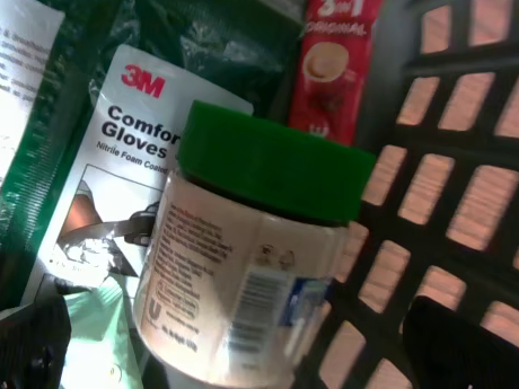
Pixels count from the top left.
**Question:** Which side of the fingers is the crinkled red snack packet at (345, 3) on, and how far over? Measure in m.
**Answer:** right by 0.046m

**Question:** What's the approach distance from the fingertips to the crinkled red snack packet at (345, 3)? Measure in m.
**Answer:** 0.096m

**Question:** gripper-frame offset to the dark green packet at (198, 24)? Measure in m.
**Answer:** left by 0.014m, up by 0.066m and forward by 0.086m

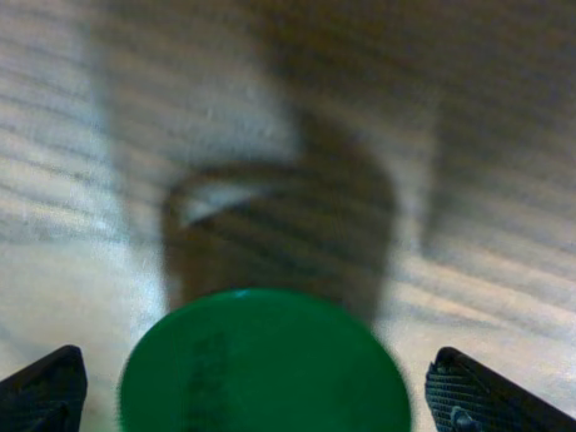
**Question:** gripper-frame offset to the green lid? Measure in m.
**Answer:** right by 0.002m, down by 0.003m and forward by 0.001m

